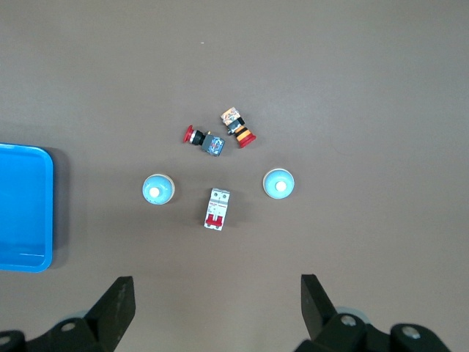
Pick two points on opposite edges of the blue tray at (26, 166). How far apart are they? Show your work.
Actual span ≈ 26.2 cm
Edges: (26, 146), (26, 271)
Span in the image = 271 - 146 = 125 px
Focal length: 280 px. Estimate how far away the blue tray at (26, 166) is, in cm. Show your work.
Distance from the camera = focal length * actual span / span in the image = 280 * 26.2 / 125 = 58.7 cm
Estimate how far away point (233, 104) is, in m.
0.574
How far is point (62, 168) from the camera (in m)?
0.590
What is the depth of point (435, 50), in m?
0.561
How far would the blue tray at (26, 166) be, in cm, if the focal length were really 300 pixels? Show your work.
Distance from the camera = focal length * actual span / span in the image = 300 * 26.2 / 125 = 62.9 cm
